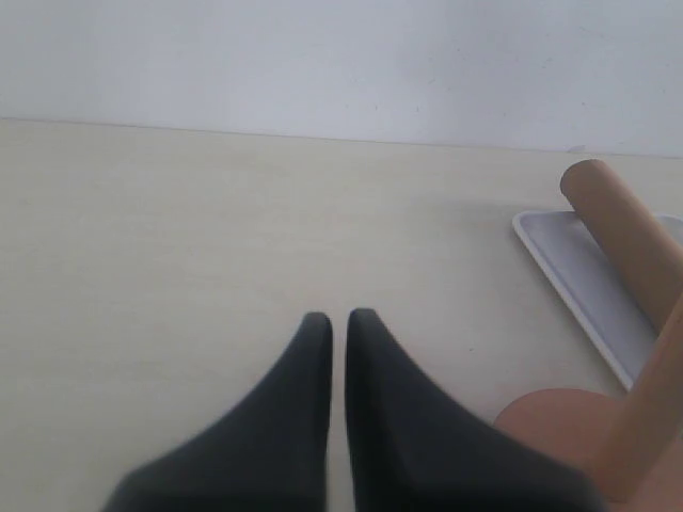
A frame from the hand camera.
[request] Tell me how far into the scene point (x=328, y=33) sits, measured from the camera. [centimeters] No need to be exact. Just the number.
[reply] 59
[request] Tell me how far into the scene point (x=449, y=228) sits, measured from the camera. [centimeters] No need to be exact. Just the number.
[reply] 51
[request] Tell me how far into the scene point (x=526, y=21) sits, measured from the camera. [centimeters] No need to be exact. Just the number.
[reply] 59
[request] Tell me how far into the scene point (x=132, y=133) sits, measured from the camera. [centimeters] No need to be exact. Just the number.
[reply] 64
[request] Tell me how far into the scene point (x=259, y=211) sits, measured from the camera. [centimeters] No need to be exact. Just the number.
[reply] 51
[request] Tell me how far into the scene point (x=202, y=141) sits, measured from the camera. [centimeters] No need to be exact. Just the number.
[reply] 63
[request] please estimate depth for point (x=501, y=19)
[centimeters] No need to be exact. Just the number.
[reply] 59
[request] how far point (x=501, y=19) from point (x=526, y=21)
[centimeters] No need to be exact. Just the number.
[reply] 3
